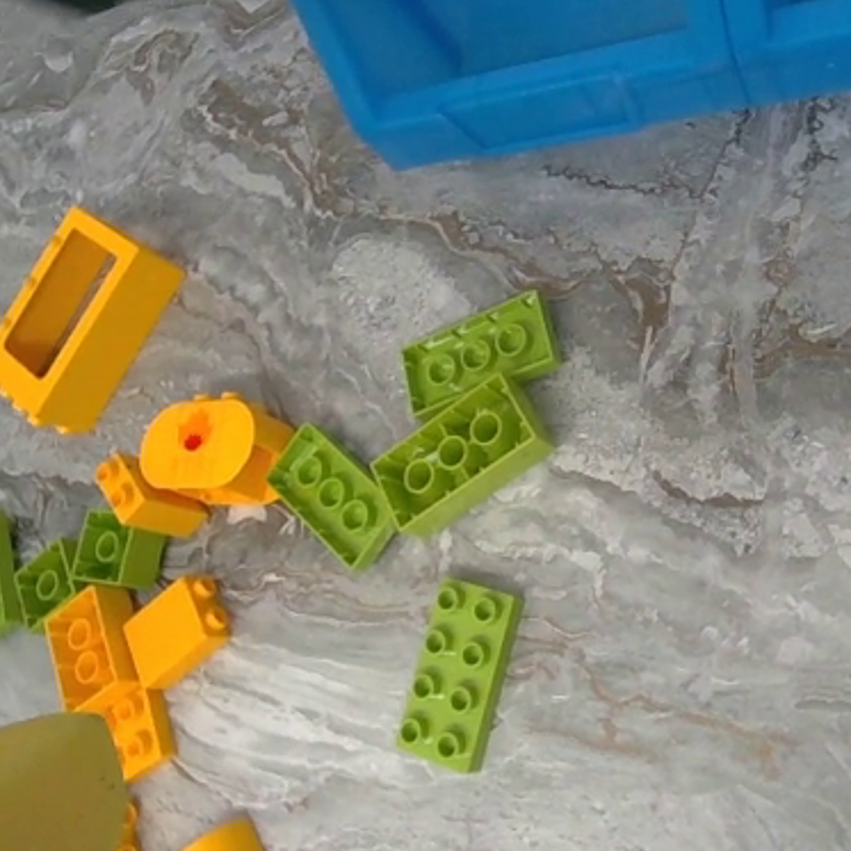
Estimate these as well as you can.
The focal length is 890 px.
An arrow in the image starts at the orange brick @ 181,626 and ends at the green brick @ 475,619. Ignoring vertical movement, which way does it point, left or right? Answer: right
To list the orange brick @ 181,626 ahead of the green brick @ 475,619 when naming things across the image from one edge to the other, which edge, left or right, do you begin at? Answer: left
